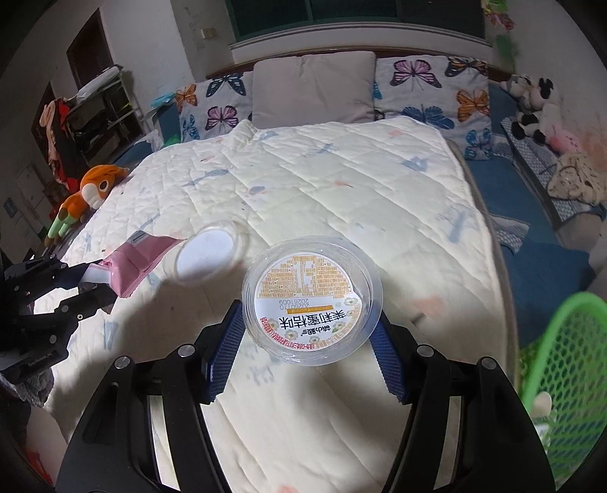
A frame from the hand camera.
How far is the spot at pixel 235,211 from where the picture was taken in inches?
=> 11.4 inches.
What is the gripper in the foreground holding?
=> It is holding a round, clear plastic container with a printed label on it.
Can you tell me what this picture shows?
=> Robot grippers are handling small packages above a quilted bed in a room with butterfly-patterned cushions and stuffed toys.
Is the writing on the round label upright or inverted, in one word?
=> Inverted
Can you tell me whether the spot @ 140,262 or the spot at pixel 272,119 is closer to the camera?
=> The spot @ 140,262.
